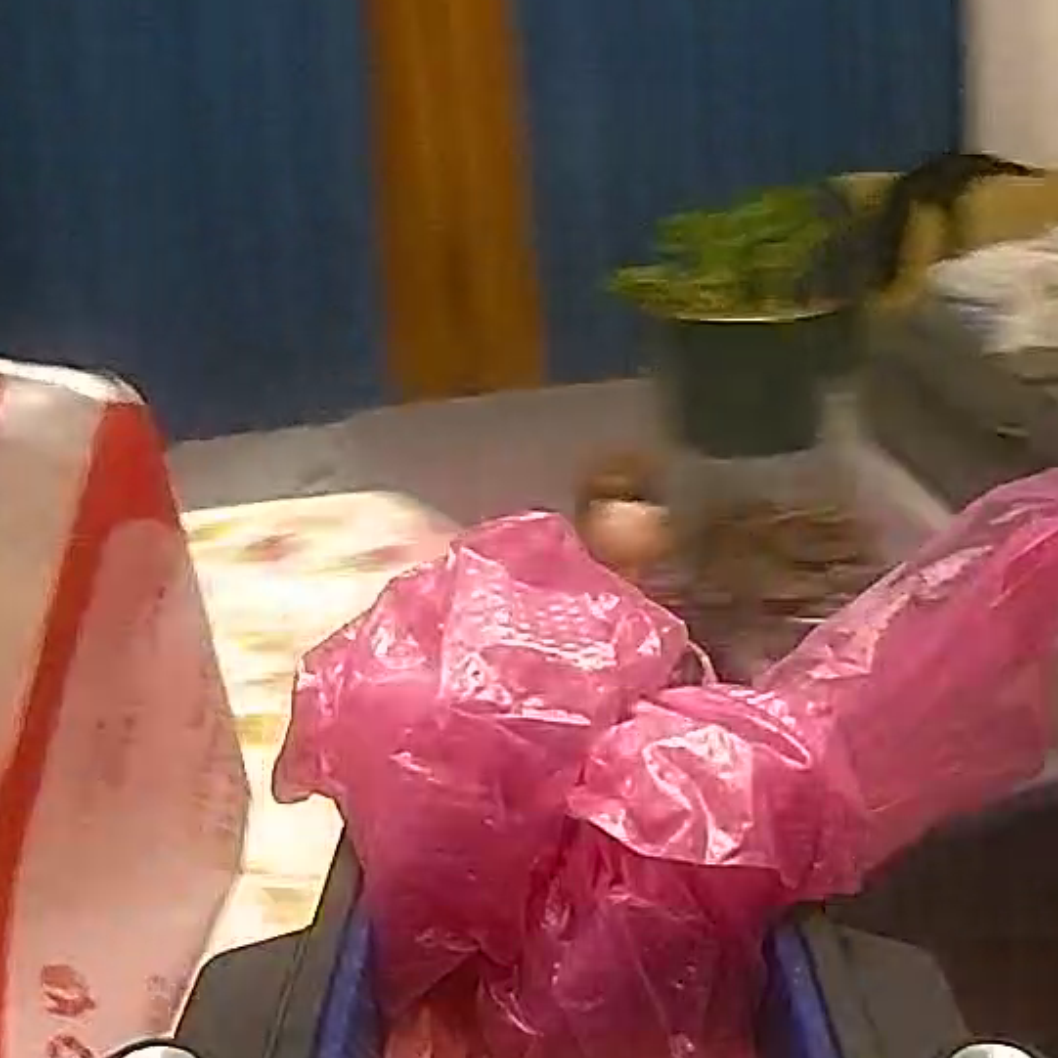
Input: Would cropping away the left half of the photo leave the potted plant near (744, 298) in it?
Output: yes
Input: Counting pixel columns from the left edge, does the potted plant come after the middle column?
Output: yes
